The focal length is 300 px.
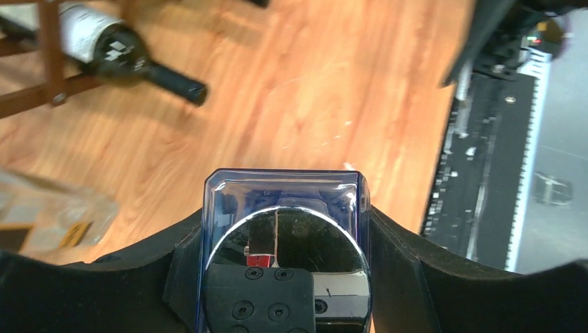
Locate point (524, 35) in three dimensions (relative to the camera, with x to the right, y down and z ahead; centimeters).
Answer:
(36.4, -20.6, 46.9)

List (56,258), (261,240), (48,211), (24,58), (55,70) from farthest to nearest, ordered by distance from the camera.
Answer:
(24,58) → (56,258) → (55,70) → (48,211) → (261,240)

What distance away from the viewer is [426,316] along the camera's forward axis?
0.069 meters

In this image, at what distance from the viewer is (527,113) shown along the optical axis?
1.483 feet

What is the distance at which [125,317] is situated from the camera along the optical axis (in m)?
0.060

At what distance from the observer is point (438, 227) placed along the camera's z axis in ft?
1.358

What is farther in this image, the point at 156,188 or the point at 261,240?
the point at 156,188

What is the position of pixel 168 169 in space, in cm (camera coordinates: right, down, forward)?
(-17.0, 0.4, 41.4)

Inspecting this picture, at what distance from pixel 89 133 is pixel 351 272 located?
0.447m

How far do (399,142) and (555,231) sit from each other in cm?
25.1

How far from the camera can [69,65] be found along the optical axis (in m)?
0.344

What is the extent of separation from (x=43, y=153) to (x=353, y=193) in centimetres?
46.8

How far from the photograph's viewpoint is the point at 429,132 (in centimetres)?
44.2

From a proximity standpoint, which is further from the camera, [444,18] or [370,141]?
[444,18]

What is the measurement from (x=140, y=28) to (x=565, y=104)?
2.158 feet

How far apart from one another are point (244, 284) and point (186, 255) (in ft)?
0.063

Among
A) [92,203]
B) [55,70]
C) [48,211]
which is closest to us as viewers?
[48,211]

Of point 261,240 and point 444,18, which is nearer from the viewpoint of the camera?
point 261,240

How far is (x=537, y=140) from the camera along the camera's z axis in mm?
444

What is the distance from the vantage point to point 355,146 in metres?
0.432

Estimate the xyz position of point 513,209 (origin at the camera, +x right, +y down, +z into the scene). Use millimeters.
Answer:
(311, 61, 421)

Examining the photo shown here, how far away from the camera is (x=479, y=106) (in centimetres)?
45.3

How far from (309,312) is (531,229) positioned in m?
0.470
